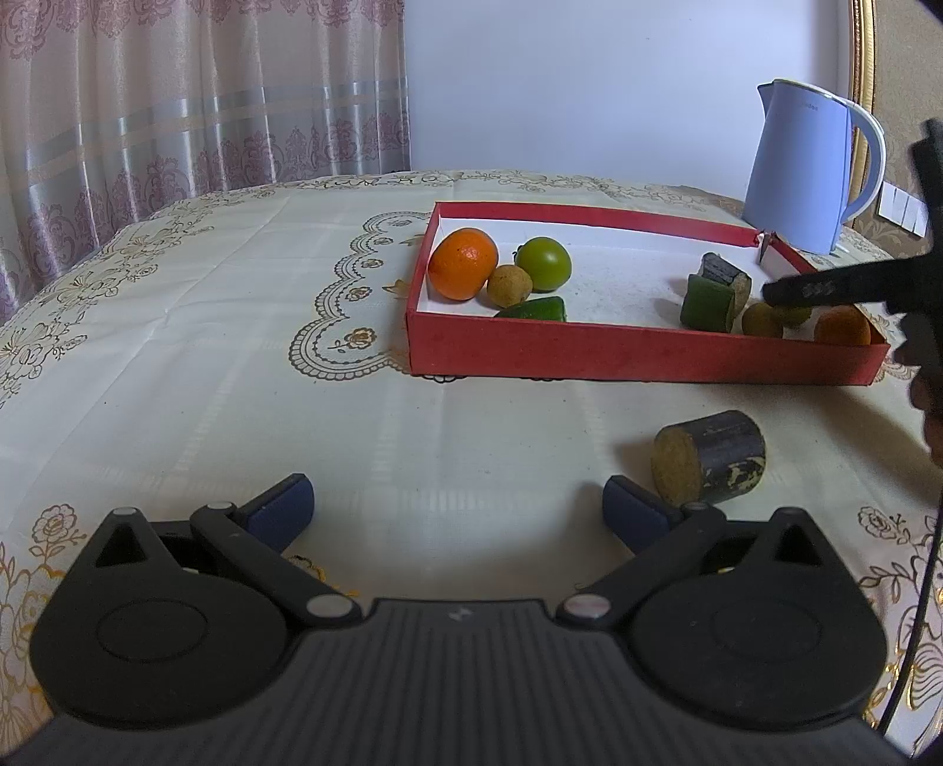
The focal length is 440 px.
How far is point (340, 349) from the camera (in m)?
0.233
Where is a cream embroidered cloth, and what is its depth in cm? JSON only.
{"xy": [227, 349], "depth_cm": 23.2}
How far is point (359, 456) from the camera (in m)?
0.171
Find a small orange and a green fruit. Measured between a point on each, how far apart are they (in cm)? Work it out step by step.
Small orange: at (463, 261), depth ≈ 24.5 cm
Green fruit: at (541, 256), depth ≈ 26.3 cm
Difference in the image plane ≈ 4.9 cm
Depth difference = 26.3 - 24.5 = 1.8 cm
Straight-line distance = sqrt(difference in the image plane^2 + depth difference^2) = sqrt(4.9^2 + 1.8^2) = 5.2 cm
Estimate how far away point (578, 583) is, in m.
0.126
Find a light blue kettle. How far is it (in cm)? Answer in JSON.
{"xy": [797, 192], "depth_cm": 41.5}
